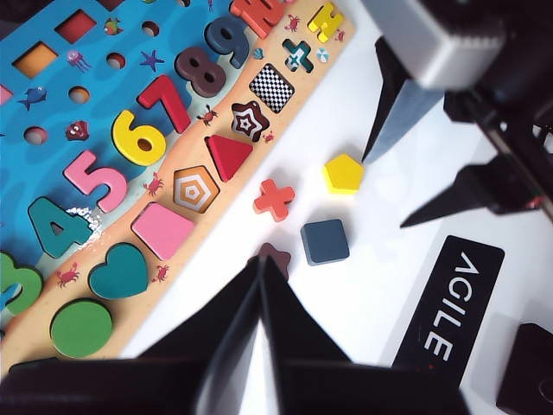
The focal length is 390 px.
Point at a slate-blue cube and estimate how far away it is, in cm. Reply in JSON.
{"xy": [325, 242], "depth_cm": 33.7}
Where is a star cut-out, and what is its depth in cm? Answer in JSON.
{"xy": [251, 123], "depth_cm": 34.9}
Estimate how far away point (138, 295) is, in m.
0.29
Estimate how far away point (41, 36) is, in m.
0.28
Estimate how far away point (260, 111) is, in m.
0.36
